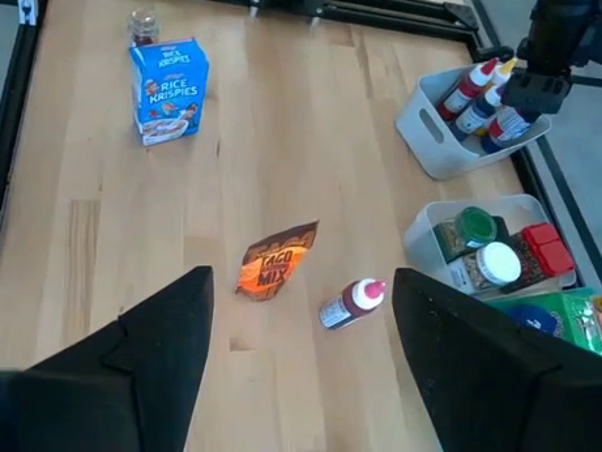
Query: Suppose I mirror this picture across its vertical axis. Would the blue cereal box at (170, 62) then appear on the left or right?
Result: right
Query: Would a small pan to the left move the blue cereal box at (170, 62) closer to the edge of the picture?
Result: no
